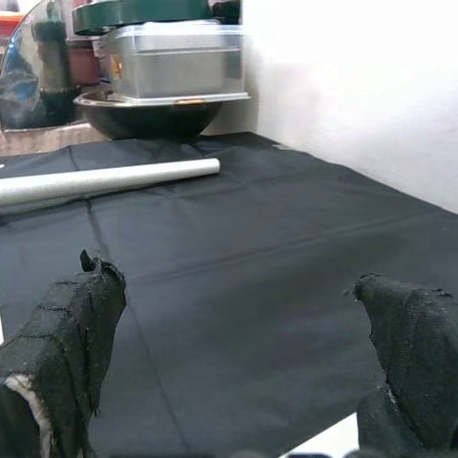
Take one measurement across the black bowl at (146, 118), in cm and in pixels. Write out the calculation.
Real span ≈ 28.7 cm
Edge pixels: (83, 112), (208, 124)
Apparent span = sqrt((208 - 83)^2 + (124 - 112)^2) = 126 px
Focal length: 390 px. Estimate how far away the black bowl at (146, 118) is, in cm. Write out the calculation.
Distance = focal length * real span / apparent span = 390 * 28.7 / 126 = 88.8 cm
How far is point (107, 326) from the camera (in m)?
0.09
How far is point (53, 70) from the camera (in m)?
1.04
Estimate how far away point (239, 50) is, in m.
0.84
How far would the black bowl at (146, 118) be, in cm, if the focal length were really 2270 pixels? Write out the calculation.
Distance = focal length * real span / apparent span = 2270 * 28.7 / 126 = 517.1 cm
